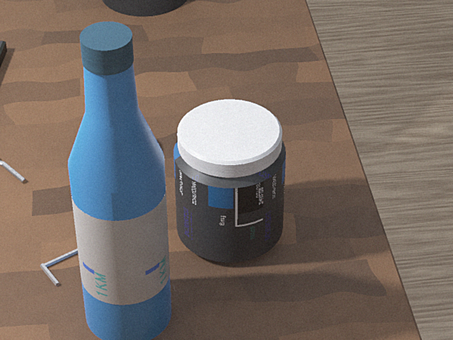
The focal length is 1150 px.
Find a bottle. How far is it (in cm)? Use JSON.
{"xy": [119, 196], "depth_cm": 69.9}
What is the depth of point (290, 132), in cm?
96.4
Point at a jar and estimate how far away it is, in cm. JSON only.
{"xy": [229, 180], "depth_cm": 79.2}
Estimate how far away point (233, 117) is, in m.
0.82
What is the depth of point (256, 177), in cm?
79.6
